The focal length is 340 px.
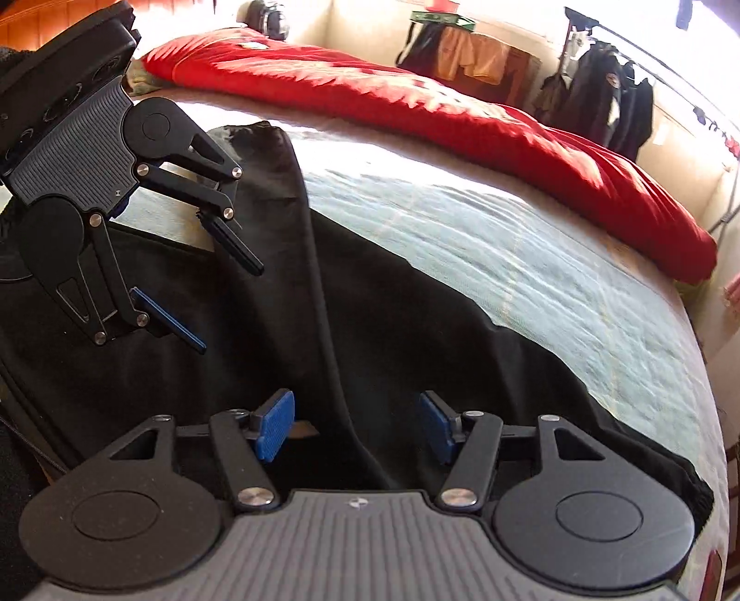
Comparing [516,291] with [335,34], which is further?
[335,34]

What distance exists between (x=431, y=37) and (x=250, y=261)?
6.135ft

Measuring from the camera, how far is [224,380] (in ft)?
0.716

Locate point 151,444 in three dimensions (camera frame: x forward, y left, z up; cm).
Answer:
(7.6, 5.6, -3.4)

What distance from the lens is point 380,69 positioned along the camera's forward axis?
0.847 m

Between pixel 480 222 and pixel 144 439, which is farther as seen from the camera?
pixel 480 222

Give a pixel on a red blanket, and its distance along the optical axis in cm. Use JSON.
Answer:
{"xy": [416, 107], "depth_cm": 62.4}

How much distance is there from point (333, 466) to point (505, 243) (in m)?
0.381

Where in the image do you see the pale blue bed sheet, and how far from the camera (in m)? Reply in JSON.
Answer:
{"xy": [509, 259], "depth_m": 0.410}

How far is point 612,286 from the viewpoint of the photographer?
0.442 m

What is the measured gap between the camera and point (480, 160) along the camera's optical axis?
24.86 inches

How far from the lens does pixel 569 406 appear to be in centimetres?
22.2

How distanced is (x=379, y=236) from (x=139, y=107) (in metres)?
0.284

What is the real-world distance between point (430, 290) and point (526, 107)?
1878 millimetres

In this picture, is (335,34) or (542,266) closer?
(542,266)

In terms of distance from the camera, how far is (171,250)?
29.7 centimetres

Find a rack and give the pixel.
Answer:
(568,40)

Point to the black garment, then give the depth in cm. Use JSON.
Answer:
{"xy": [416, 347], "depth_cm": 26.4}

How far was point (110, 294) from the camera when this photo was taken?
0.150 metres

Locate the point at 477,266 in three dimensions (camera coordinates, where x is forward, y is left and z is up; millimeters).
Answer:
(380, -135, 59)

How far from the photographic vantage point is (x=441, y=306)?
0.283 meters
